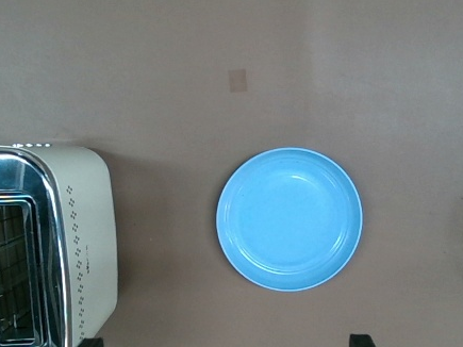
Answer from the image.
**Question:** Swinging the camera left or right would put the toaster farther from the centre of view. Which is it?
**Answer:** right

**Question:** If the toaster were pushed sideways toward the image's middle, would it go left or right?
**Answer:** right

